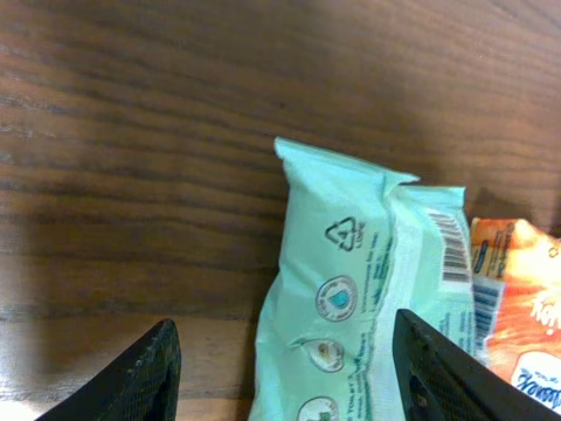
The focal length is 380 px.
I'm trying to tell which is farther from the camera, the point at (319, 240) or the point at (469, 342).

The point at (469, 342)

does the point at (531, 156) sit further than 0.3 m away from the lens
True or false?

False

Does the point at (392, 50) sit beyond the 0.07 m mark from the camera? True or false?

True

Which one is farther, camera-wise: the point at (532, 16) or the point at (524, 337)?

The point at (532, 16)

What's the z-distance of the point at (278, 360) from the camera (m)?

Around 0.106 m

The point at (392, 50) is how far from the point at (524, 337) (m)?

Around 0.124 m

